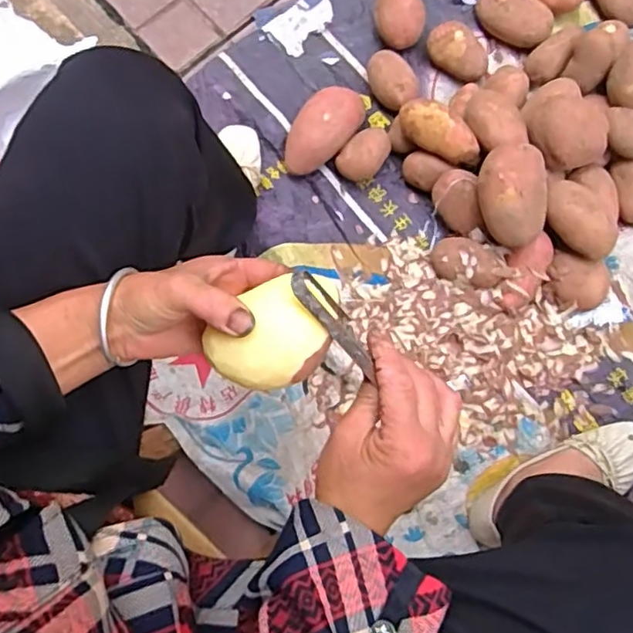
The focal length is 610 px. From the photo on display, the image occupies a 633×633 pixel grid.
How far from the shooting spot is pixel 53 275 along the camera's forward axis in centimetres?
41.2

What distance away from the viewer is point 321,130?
822mm

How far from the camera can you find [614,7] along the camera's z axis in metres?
0.849

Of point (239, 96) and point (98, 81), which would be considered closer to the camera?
point (98, 81)

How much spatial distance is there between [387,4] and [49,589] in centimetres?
83.3

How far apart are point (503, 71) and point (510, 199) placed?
0.696ft

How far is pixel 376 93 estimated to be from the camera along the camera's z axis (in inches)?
33.90

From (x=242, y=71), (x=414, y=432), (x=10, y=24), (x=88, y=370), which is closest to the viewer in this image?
(x=414, y=432)

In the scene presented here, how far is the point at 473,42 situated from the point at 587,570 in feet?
2.360

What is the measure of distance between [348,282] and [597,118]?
37.5cm

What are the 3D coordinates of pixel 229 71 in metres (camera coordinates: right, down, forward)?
(-0.130, -0.367, 0.898)

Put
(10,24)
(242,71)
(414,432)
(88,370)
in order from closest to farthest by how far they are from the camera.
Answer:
1. (414,432)
2. (88,370)
3. (10,24)
4. (242,71)

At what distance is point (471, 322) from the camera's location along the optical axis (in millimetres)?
807

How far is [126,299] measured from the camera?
1.303ft

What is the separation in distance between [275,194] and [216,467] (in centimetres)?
38.4

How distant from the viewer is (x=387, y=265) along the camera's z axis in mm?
841

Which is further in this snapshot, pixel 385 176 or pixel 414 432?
pixel 385 176

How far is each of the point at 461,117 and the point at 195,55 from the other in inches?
16.26

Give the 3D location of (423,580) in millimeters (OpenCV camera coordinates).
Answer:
(64, 159, 371)

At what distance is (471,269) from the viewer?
0.783 meters

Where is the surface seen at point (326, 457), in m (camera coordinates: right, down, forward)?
(0.006, 0.091, 0.396)

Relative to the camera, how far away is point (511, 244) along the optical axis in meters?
0.759
